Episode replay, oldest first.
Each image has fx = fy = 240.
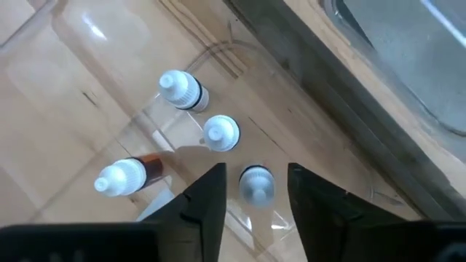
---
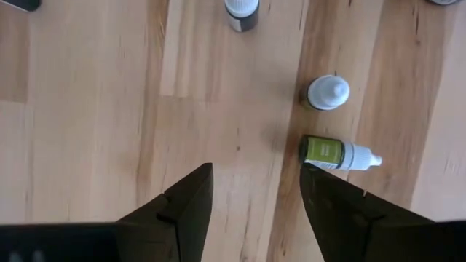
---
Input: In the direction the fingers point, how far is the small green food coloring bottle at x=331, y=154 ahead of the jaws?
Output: 29 millimetres
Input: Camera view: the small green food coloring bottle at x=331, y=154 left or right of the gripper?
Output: right
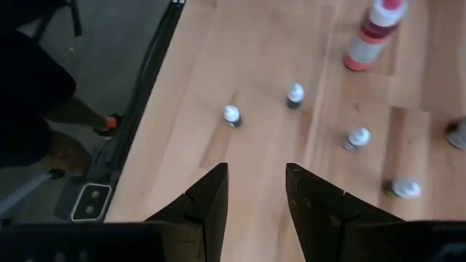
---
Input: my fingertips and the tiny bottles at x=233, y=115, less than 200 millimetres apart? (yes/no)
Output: yes
